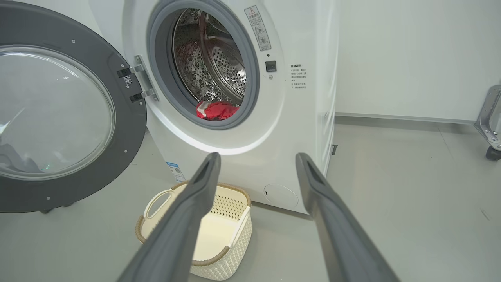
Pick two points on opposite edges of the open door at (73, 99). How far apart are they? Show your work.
Physical span ≈ 41.7 cm
Endpoints: (73, 19), (73, 203)
Span in the image = 203 - 19 = 184 px
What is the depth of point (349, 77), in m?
0.830
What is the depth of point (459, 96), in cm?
68.9
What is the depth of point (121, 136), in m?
0.504
